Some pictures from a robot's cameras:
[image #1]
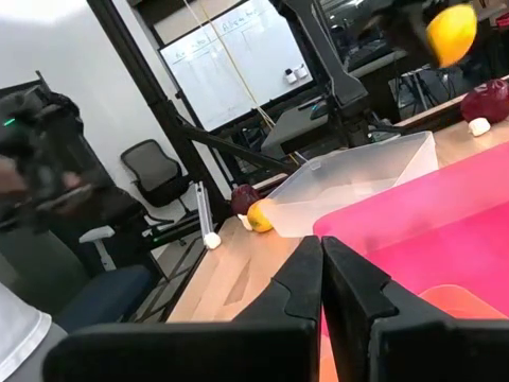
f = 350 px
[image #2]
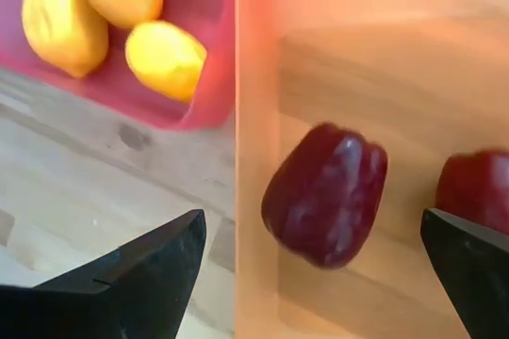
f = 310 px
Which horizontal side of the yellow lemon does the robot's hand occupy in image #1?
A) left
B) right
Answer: A) left
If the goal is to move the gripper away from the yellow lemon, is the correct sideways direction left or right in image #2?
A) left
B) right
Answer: B) right
